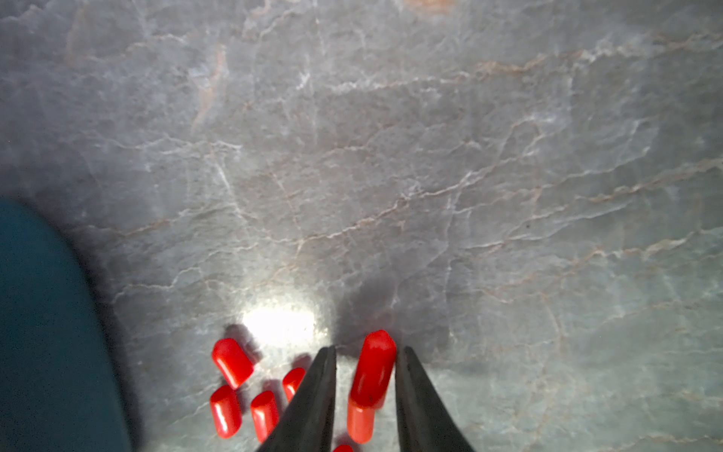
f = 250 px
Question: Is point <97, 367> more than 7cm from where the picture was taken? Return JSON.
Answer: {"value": true}

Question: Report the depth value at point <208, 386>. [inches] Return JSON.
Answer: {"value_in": 4.3}

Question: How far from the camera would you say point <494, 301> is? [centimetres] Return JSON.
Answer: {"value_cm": 9.4}

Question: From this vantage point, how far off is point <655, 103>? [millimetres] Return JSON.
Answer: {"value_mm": 80}

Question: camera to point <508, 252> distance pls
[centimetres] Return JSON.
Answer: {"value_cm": 9.1}

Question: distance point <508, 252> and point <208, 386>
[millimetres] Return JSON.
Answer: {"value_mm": 133}

